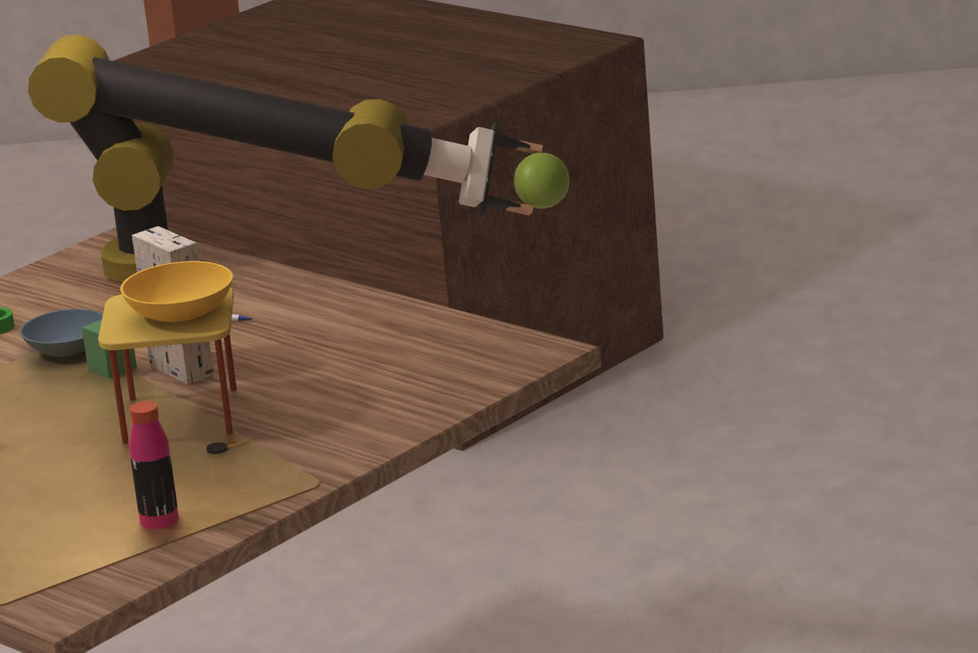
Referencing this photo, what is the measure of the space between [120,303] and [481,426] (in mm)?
449

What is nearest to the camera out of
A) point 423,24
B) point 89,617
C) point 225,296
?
point 89,617

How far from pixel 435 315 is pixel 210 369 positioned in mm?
304

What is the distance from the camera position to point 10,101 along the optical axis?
22.494 ft

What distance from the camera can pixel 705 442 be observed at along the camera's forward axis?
509.4 cm

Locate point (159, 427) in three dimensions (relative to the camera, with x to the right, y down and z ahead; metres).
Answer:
(-0.355, 0.109, 3.199)

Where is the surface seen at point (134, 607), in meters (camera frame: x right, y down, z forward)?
(-0.368, 0.291, 3.083)

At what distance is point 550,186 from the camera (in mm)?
3828

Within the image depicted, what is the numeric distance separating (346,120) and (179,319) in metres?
0.495

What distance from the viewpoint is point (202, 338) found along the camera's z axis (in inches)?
133.15

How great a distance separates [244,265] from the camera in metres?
3.941

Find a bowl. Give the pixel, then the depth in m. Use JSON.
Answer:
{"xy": [177, 290], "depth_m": 3.488}

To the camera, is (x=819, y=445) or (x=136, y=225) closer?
(x=136, y=225)

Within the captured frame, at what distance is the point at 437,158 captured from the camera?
12.496 ft

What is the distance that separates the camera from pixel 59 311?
375.6cm

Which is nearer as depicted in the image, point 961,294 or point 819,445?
point 819,445

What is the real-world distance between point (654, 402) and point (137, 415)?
2.184 metres

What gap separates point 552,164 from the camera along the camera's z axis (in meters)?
3.835
